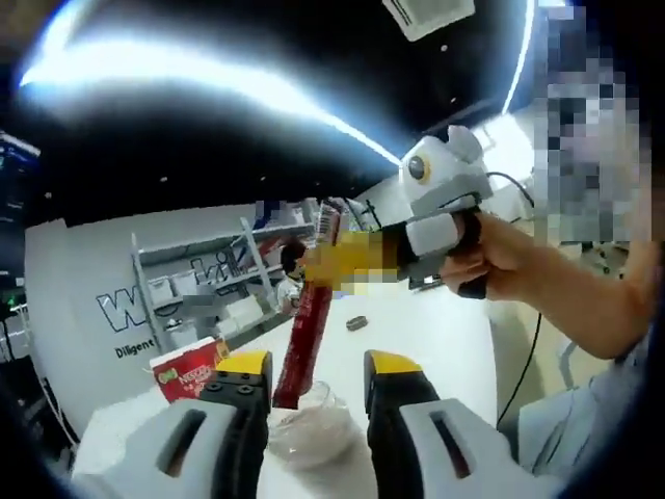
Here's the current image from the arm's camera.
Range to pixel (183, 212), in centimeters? Somewhere near 271.1 centimeters.
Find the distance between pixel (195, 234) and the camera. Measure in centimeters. Depth: 278.0 centimeters.
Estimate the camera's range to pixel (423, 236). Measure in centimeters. Its depth is about 12.0 centimeters.
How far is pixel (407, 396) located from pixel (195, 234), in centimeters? About 333.1 centimeters.
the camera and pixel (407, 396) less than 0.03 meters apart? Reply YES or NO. NO
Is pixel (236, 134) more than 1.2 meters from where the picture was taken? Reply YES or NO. YES
